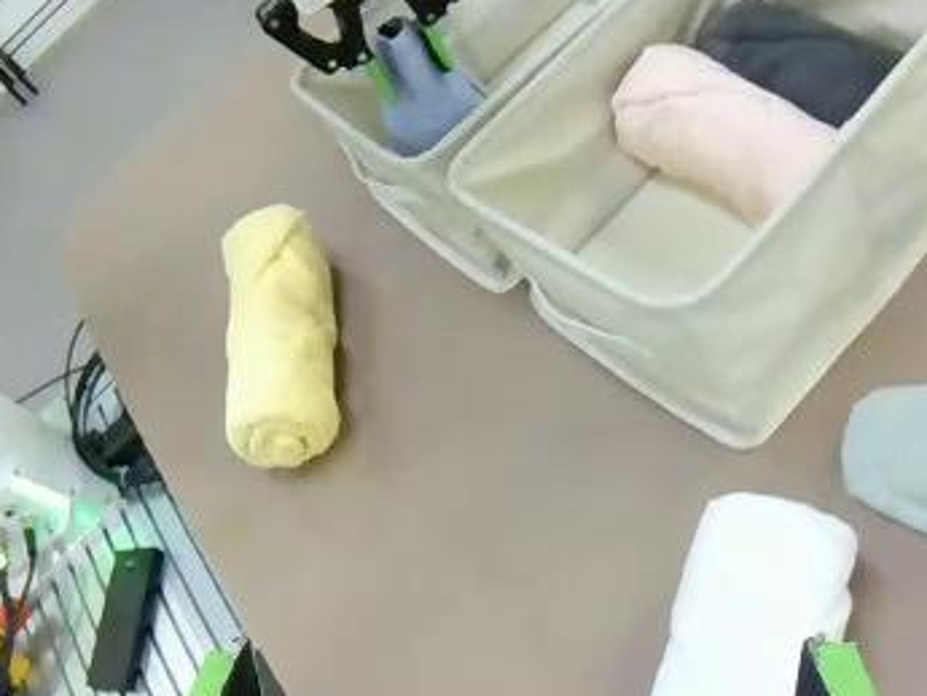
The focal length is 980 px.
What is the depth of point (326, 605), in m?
0.654
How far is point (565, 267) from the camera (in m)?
0.515
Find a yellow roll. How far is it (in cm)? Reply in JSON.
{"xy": [280, 404], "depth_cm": 66.4}
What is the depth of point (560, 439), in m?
0.638
